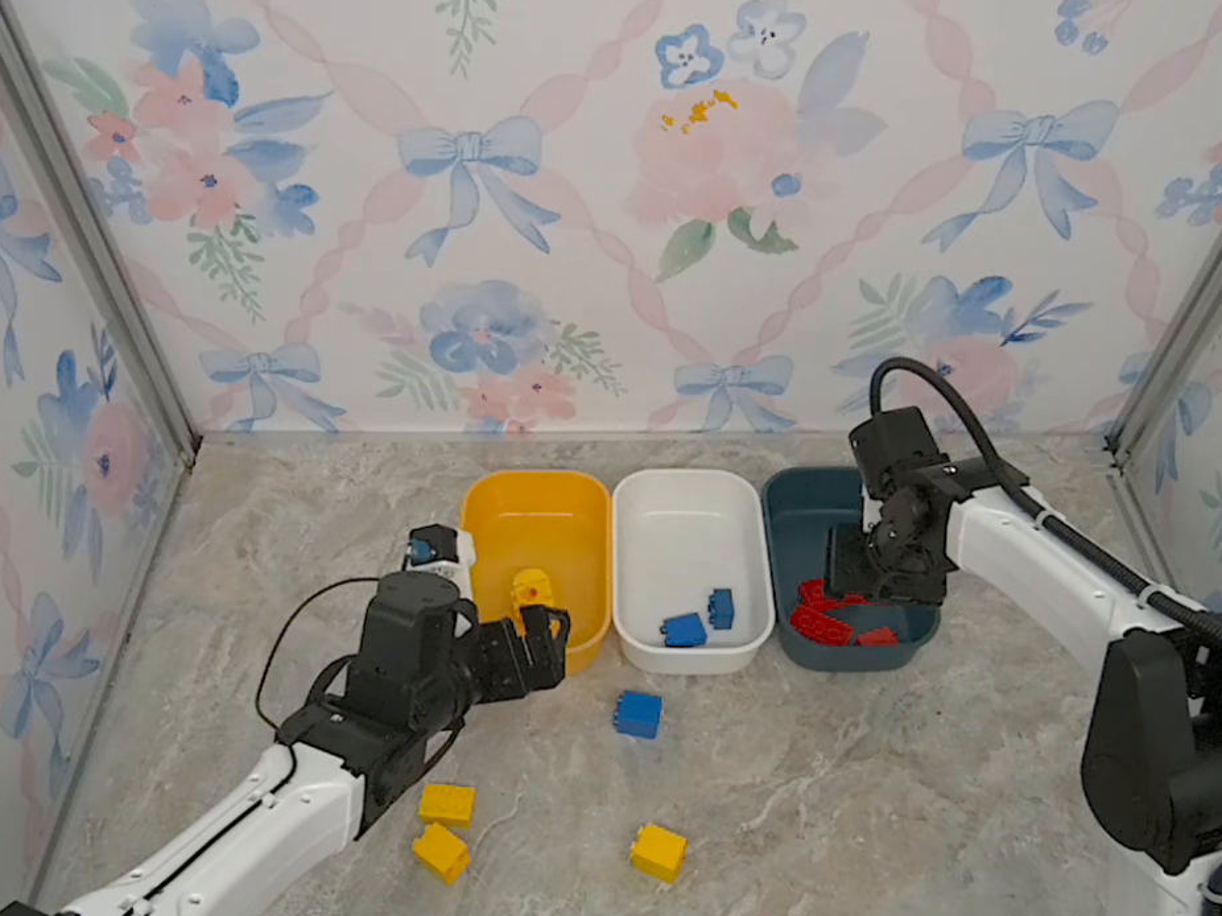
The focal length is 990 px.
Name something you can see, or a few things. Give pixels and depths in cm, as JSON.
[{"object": "white plastic bin", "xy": [692, 552], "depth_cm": 112.4}]
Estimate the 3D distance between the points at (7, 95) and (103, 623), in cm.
53.0
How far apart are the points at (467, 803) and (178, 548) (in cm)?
48.0
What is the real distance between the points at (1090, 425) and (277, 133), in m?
1.02
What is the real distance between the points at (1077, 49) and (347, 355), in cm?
82.0
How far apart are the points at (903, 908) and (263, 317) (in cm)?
91.4
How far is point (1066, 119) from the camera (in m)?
0.95
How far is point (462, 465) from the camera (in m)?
1.21
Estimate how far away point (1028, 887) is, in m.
0.89
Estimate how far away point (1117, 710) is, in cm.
55.3
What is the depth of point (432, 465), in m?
1.21
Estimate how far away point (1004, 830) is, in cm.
91.8
